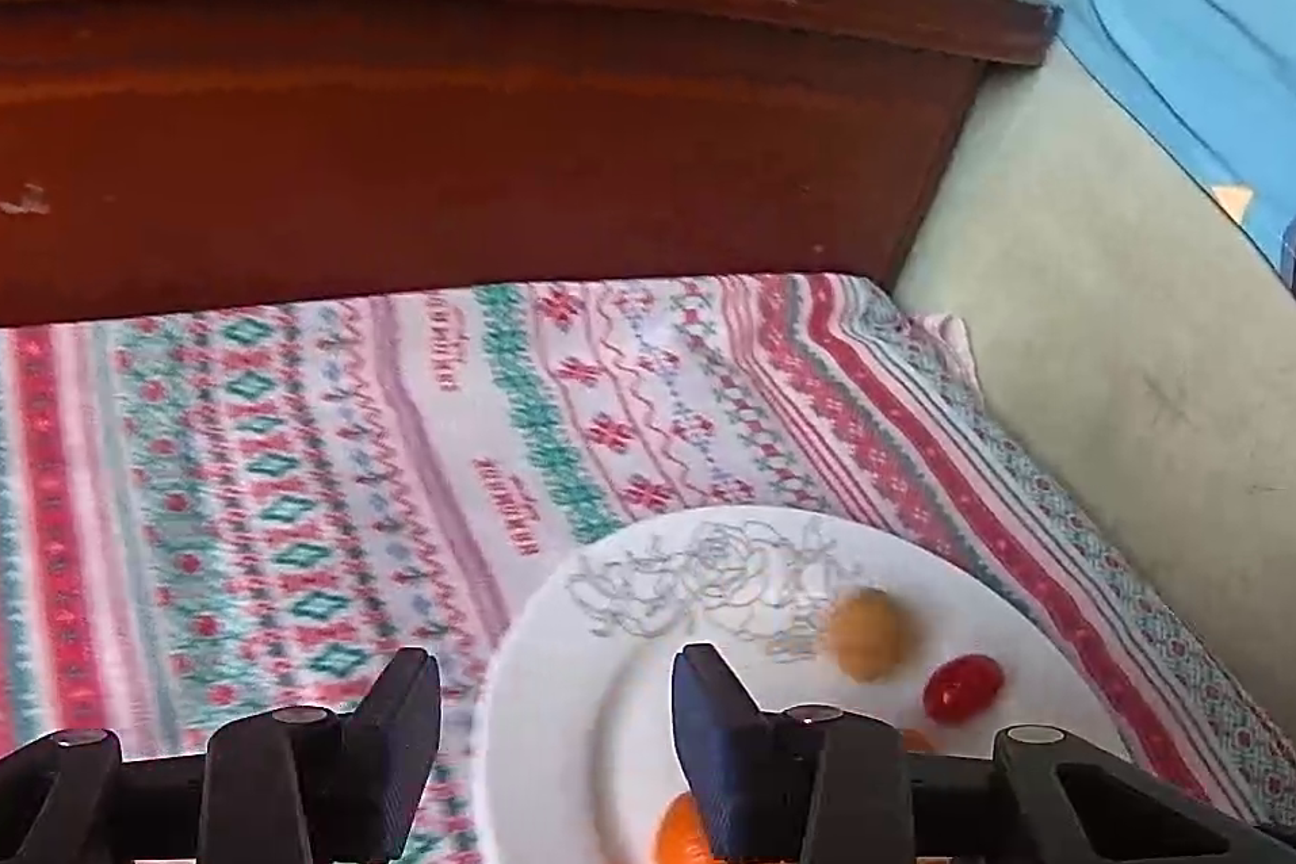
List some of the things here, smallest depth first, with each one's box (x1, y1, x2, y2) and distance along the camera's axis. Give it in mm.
red date: [922, 654, 1005, 726], 294 mm
brown round fruit: [822, 588, 911, 683], 312 mm

